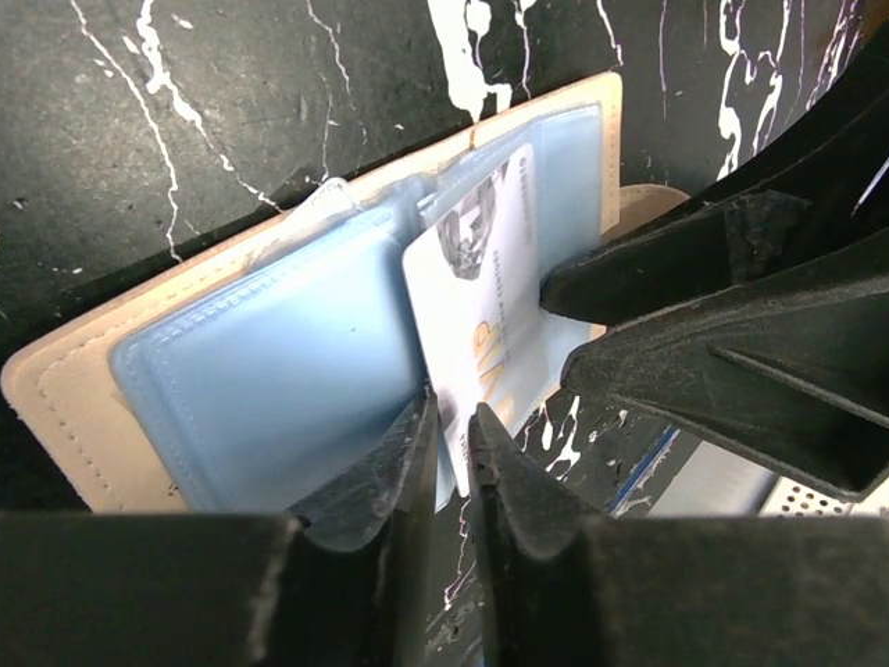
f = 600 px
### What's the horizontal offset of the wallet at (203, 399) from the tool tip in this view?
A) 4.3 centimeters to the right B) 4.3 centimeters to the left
B)

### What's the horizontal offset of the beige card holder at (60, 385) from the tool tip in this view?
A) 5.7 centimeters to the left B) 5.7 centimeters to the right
A)

